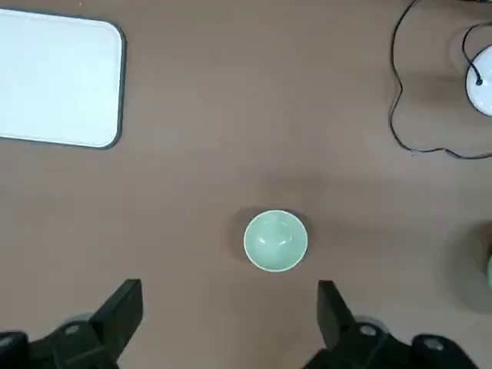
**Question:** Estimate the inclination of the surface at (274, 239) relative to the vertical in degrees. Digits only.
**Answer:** 87

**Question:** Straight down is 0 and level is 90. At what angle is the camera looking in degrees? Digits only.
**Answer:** 6

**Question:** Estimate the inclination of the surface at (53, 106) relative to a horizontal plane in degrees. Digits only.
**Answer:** 0

